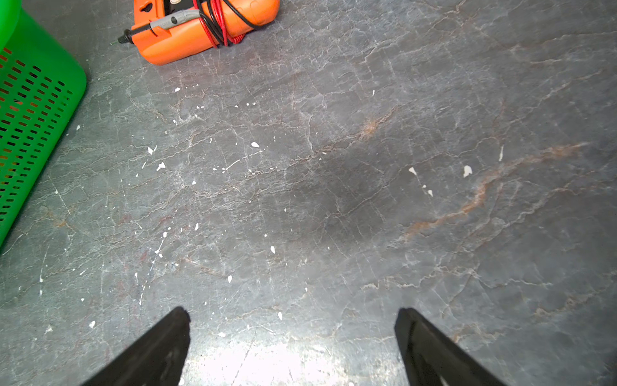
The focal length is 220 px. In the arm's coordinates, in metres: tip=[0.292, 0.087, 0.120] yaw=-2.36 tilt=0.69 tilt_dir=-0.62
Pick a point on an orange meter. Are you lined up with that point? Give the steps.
Orange meter: pixel (176, 28)
Where the gripper would land, going straight down: (314, 278)
Gap right in the picture ≈ -0.139 m
Gap up in the picture ≈ 0.232 m
Picture right, in the arm's axes = (cos(yaw), sin(yaw)) = (cos(-2.36), sin(-2.36)) = (-0.710, -0.704)
Picture up, in the arm's axes = (-sin(yaw), cos(yaw)) = (0.704, -0.710)
Move = gap right × picture right + gap up × picture up = -0.139 × (-0.710, -0.704) + 0.232 × (0.704, -0.710) = (0.262, -0.067) m
New position = tip + move = (0.292, 0.087) + (0.262, -0.067) = (0.554, 0.020) m
Distance to move = √(0.262² + (-0.067)²) = 0.270 m
Lined up (within 0.02 m)? 0.270 ≥ 0.02, so no
